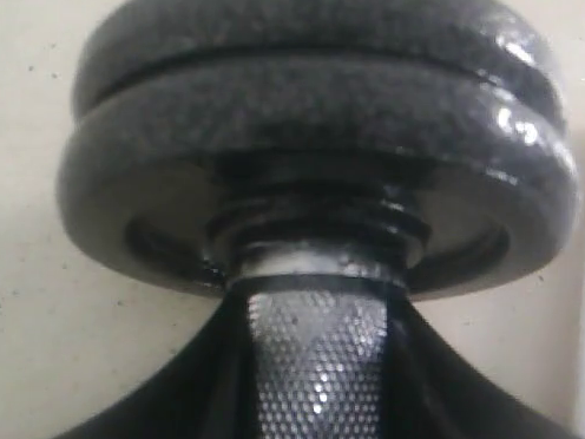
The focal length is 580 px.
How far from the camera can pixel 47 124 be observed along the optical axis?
6.77 inches

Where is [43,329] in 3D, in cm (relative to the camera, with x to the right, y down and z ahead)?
(-6.4, 2.8, 15.4)

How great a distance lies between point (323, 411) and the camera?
8.8cm

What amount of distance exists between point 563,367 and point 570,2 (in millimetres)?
149

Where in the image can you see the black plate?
[304, 13]

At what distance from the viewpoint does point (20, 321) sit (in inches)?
6.06

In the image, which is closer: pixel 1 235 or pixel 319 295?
pixel 319 295

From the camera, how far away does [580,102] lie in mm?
216

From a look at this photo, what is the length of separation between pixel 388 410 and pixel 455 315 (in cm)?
9.2

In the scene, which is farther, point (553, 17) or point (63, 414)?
point (553, 17)

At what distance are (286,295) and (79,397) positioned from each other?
84 millimetres

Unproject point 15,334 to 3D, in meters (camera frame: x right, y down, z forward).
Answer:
(-0.070, 0.029, 0.153)

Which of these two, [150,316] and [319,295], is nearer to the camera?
[319,295]

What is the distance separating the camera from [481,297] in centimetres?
17.9

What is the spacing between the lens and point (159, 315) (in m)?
0.161

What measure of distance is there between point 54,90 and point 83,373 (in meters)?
0.082

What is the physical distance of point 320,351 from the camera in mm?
90

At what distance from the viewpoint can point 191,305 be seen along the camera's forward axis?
163mm
